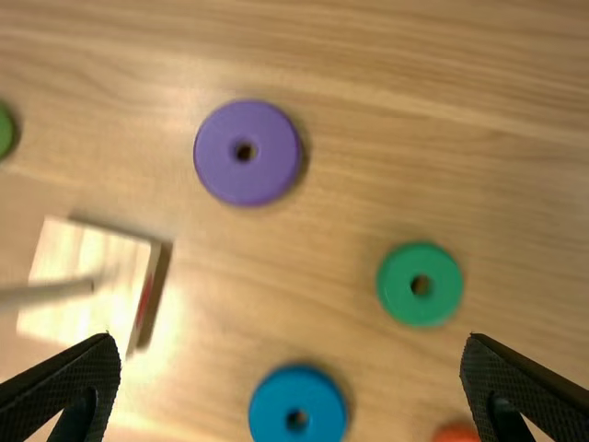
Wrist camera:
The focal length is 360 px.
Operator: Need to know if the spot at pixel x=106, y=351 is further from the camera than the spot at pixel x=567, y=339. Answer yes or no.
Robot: no
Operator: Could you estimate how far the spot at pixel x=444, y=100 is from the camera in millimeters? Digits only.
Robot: 262
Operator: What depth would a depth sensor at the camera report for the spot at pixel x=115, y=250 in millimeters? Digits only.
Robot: 250
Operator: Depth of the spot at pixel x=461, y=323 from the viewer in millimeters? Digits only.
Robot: 252
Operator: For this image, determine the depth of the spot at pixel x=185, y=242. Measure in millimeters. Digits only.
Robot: 267
